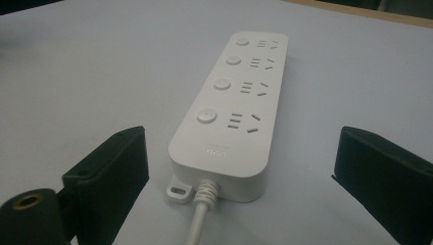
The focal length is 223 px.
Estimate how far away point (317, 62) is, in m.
0.27
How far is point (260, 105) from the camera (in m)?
0.17
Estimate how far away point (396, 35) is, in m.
0.31
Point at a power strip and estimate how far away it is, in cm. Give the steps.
Position in the image: (235, 102)
Opposite edges: (188, 110), (273, 123)
Apparent span = √((273 - 188)² + (123 - 110)²) = 86 px
Physical span ≈ 6.5 cm
Distance = focal length × physical span / apparent span = 223 × 6.5 / 86 = 16.9 cm
